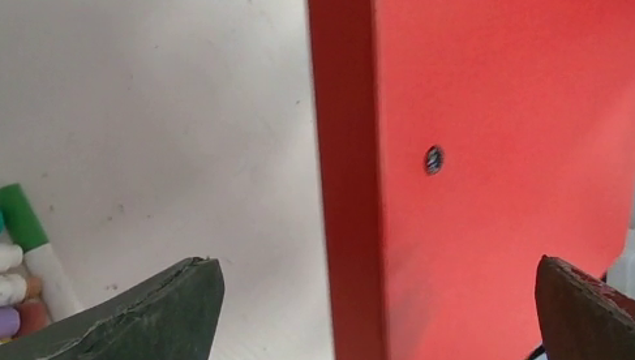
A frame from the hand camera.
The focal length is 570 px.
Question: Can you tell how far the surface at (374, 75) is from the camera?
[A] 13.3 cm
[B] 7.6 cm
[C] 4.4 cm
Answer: A

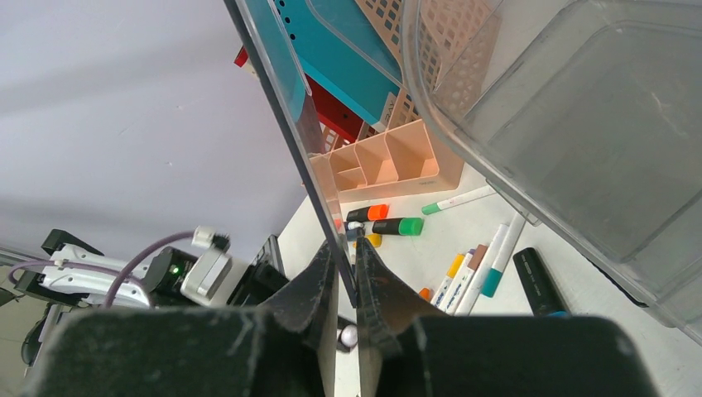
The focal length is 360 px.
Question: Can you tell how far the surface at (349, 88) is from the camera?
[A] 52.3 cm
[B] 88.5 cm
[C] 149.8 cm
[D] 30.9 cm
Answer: A

